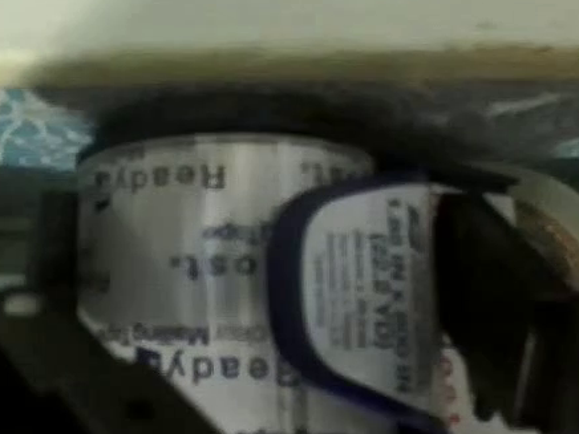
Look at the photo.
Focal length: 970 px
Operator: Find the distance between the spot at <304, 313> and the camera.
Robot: 14.6 cm.
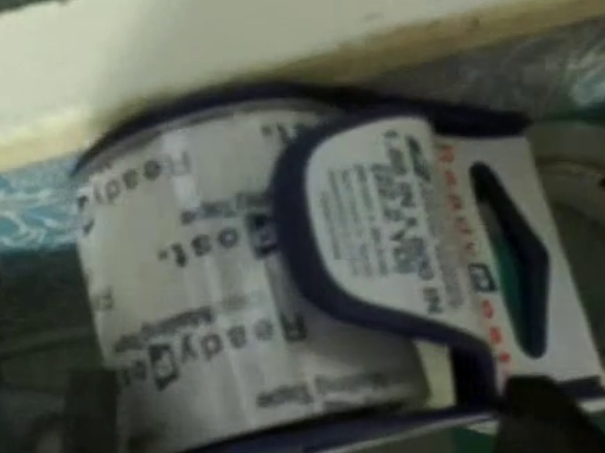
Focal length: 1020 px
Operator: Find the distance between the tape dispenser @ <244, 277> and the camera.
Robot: 15.3 cm.
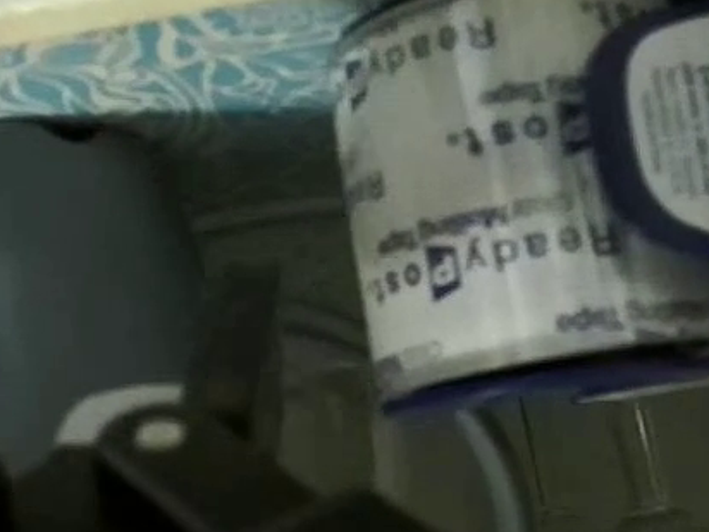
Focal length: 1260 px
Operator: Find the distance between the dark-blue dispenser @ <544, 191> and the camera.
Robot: 14.7 cm.
